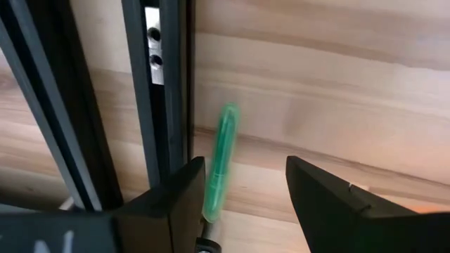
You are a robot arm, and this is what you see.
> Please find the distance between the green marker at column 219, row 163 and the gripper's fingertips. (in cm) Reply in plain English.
Roughly 1.9 centimeters.
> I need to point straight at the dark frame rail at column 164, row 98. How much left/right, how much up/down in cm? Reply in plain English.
Translate 3.7 centimeters left and 3.4 centimeters up.
